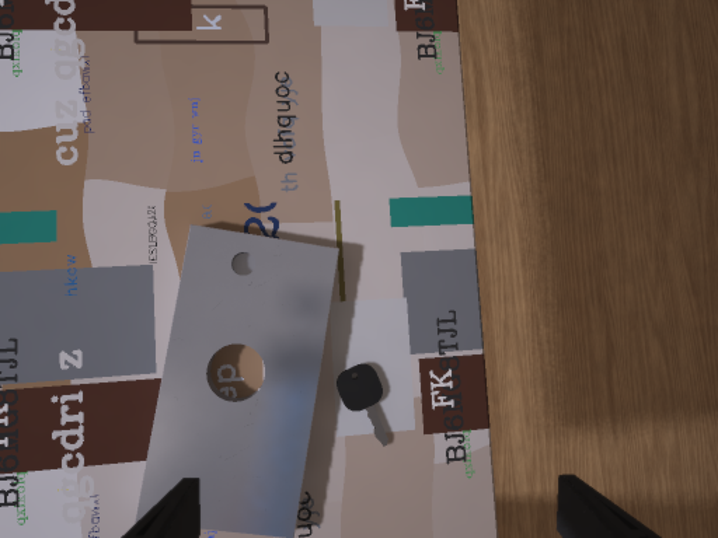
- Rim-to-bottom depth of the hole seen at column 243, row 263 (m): 0.006 metres
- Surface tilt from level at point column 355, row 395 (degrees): 0 deg
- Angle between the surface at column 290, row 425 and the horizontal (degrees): 0 deg
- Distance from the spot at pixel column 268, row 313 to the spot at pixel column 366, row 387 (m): 0.078 metres
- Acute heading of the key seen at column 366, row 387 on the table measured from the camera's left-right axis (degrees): 66 deg
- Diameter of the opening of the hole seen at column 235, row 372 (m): 0.035 metres
